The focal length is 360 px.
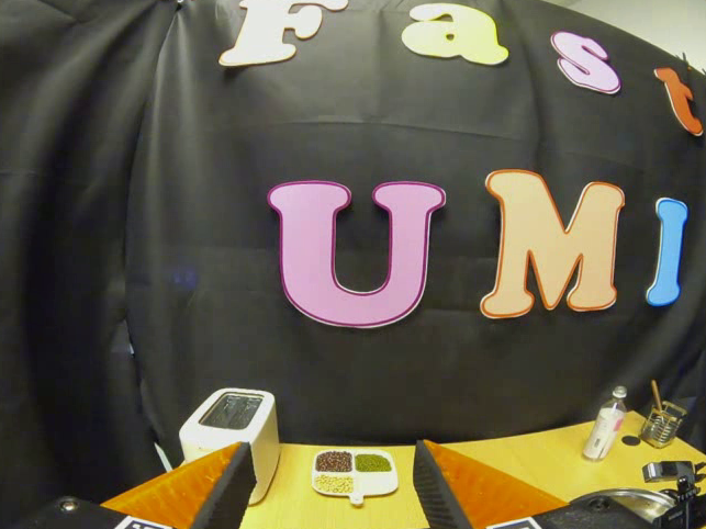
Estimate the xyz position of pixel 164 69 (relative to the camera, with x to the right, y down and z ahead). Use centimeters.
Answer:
(-43.6, -53.8, 62.2)

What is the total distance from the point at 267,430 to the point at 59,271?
497mm

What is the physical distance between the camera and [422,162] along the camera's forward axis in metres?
0.588

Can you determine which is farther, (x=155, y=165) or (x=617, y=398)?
(x=155, y=165)

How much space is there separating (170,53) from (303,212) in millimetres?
600

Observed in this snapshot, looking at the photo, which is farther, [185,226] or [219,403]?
[185,226]

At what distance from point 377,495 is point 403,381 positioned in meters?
0.251

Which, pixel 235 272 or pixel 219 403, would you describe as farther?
pixel 235 272

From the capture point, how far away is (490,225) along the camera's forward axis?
584 millimetres

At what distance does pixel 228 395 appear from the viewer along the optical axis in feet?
1.855

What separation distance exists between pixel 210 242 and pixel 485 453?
0.733m

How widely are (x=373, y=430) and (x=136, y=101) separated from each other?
96.8cm

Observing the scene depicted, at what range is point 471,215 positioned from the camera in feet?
1.917

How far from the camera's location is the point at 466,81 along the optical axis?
22.62 inches

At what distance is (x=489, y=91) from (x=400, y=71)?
0.177 m

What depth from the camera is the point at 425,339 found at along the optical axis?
614 millimetres

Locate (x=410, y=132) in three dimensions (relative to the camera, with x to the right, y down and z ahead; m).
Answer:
(0.104, -0.271, 0.587)

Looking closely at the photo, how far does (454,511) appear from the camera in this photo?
78mm

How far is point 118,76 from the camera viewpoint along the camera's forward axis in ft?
1.726

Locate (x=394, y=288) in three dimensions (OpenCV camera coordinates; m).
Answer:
(0.073, 0.046, 0.609)

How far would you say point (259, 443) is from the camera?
452 millimetres
